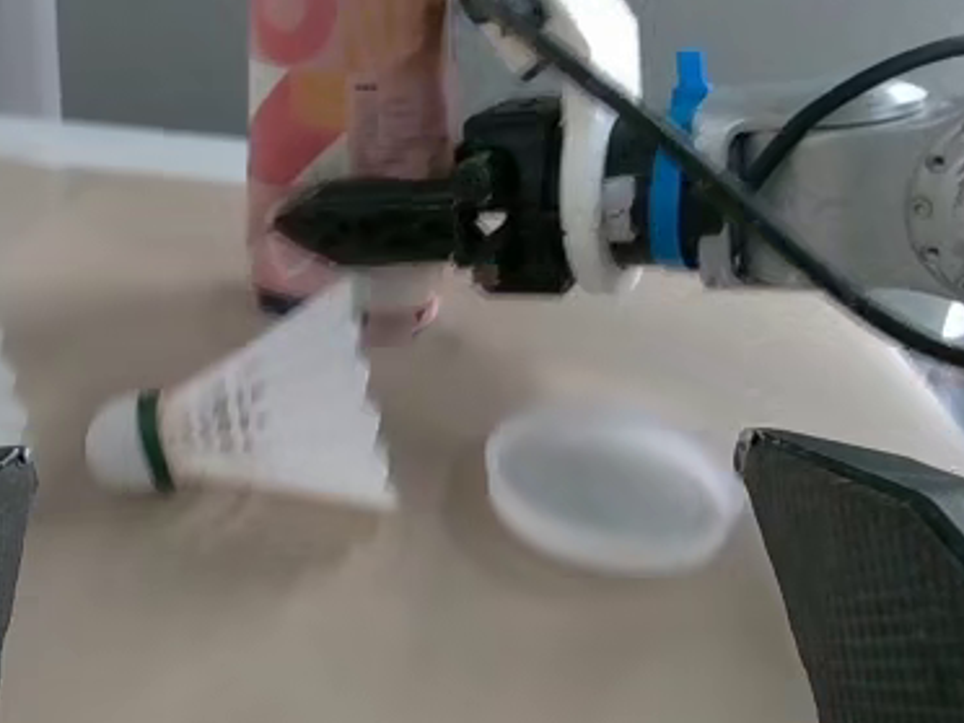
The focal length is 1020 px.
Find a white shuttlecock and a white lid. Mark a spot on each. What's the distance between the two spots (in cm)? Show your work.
White shuttlecock: at (281, 415), depth ≈ 27.3 cm
White lid: at (607, 491), depth ≈ 28.7 cm
Gap in the image plane ≈ 9.4 cm
Depth gap = 28.7 - 27.3 = 1.4 cm
Straight-line distance = √(gap in the image plane² + depth gap²) = √(9.4² + 1.4²) = 9.5 cm
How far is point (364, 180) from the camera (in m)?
0.35
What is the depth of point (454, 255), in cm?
34.7
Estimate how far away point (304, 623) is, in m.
0.24
